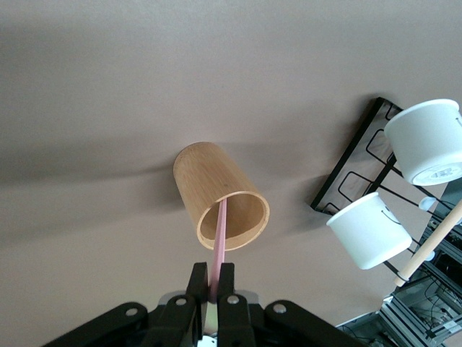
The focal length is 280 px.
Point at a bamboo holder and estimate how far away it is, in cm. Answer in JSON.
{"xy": [207, 175], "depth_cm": 30.8}
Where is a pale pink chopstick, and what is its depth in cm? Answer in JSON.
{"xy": [220, 235], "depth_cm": 19.9}
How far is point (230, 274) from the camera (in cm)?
14.4
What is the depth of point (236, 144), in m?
0.398
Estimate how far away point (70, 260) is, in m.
0.389
